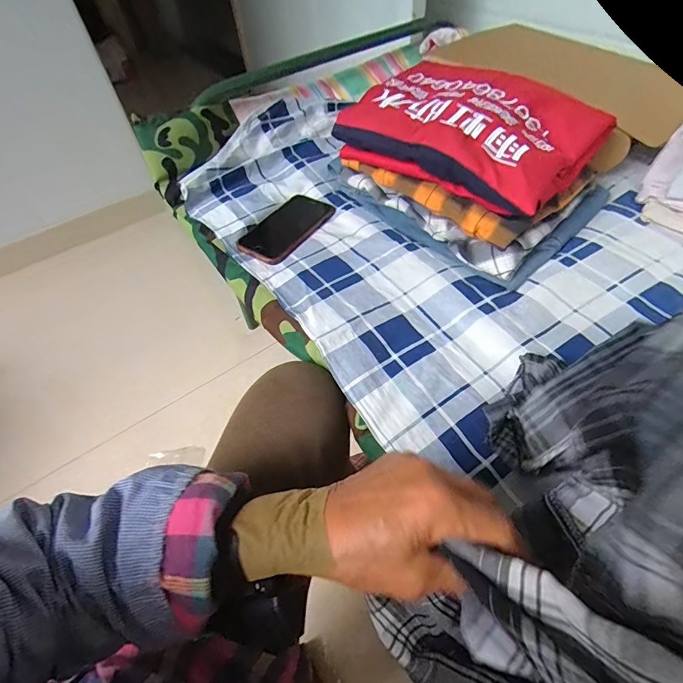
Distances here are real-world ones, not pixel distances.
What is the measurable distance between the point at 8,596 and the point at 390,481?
0.229m

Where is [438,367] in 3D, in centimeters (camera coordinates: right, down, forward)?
(11.1, 3.0, 44.9)

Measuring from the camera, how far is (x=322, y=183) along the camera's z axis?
2.317 ft

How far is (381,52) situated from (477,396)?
90.1 centimetres

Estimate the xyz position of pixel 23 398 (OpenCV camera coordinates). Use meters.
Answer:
(-1.006, 0.181, 1.239)

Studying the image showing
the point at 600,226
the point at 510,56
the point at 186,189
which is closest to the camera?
the point at 600,226

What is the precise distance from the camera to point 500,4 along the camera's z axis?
1.025 meters

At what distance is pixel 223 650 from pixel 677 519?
37.1 cm

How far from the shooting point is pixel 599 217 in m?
0.601

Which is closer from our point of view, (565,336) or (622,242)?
(565,336)

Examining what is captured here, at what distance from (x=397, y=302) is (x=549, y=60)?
65.0 centimetres

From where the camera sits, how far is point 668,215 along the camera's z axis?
56.9 centimetres

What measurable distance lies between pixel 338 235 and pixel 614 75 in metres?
0.596

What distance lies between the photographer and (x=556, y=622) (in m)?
0.197

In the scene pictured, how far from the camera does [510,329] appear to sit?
470mm

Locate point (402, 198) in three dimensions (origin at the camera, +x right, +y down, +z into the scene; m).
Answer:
(0.092, -0.214, 0.586)

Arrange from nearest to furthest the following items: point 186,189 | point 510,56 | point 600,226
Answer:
point 600,226 < point 186,189 < point 510,56

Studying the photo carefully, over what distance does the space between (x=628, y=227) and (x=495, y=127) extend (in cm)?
25.5

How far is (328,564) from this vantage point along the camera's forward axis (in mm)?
232

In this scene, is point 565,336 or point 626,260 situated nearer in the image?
point 565,336

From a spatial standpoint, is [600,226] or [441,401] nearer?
[441,401]

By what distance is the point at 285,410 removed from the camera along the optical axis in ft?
1.315

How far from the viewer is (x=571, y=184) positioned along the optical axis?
563 mm
